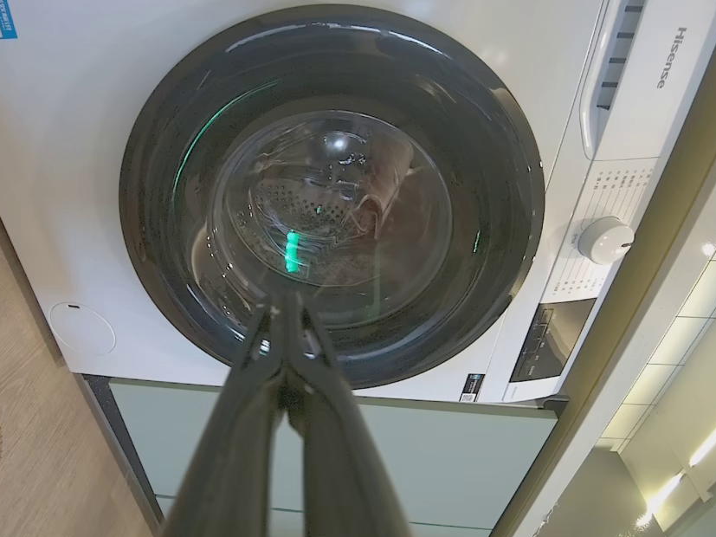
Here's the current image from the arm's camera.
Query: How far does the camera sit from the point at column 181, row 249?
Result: 0.502 meters
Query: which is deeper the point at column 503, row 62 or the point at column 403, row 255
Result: the point at column 403, row 255
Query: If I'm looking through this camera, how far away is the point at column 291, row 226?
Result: 0.536 meters
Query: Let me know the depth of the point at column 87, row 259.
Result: 0.539 meters
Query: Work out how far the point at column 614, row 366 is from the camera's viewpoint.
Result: 0.685 meters
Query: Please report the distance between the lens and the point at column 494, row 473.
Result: 0.854 meters
